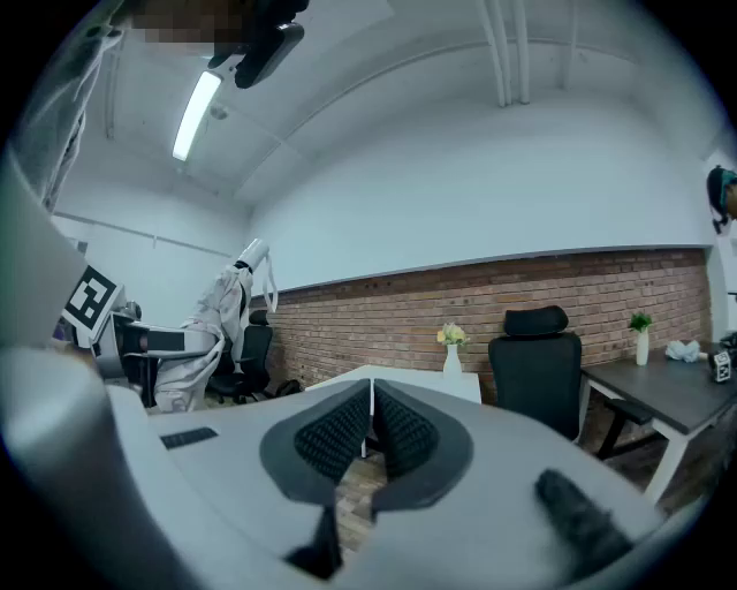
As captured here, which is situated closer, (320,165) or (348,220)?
(348,220)

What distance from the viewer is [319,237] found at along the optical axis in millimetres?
1626

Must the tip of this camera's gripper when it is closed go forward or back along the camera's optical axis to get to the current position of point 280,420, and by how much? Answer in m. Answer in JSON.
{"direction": "back", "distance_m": 0.047}

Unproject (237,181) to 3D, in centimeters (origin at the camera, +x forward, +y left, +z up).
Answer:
(225.8, 227.4, 195.7)

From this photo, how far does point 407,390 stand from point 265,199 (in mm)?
3548

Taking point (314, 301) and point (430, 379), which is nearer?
point (430, 379)

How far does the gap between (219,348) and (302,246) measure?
179.1cm

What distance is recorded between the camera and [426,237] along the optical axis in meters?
1.078

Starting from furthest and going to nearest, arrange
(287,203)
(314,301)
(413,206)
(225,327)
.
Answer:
(287,203) > (314,301) > (413,206) > (225,327)

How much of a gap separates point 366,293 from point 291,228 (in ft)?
4.276

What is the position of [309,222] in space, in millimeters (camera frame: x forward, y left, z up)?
(1758, 660, 784)

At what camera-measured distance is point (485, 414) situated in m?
0.062

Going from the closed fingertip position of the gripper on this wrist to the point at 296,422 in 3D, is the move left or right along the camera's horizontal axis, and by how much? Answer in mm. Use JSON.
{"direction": "left", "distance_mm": 23}

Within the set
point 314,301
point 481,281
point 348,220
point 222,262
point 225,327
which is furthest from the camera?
point 222,262

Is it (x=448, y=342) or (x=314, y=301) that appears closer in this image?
(x=448, y=342)

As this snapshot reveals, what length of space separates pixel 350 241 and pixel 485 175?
1.114m

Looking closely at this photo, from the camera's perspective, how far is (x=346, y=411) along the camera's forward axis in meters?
0.081

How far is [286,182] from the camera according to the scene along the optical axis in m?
2.247

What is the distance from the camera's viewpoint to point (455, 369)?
2.884 ft

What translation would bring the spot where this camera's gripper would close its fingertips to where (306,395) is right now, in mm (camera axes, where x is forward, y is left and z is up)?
(-23, 27, -2)

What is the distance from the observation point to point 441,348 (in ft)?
3.539

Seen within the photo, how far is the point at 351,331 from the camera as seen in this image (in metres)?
1.465

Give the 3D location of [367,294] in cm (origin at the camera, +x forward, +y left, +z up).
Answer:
(142.7, 1.7, 0.6)

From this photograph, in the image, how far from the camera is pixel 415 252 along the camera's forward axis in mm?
1109

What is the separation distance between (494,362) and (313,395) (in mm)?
1020

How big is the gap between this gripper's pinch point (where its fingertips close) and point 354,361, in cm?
141.0

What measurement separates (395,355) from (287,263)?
153.1 centimetres
